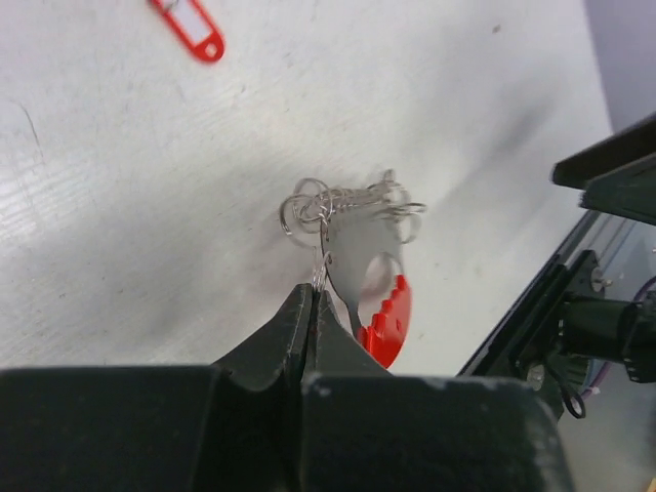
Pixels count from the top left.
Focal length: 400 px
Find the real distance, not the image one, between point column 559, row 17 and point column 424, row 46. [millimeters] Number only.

237

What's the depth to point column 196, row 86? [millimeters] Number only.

210

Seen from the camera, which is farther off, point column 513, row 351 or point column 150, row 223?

point column 513, row 351

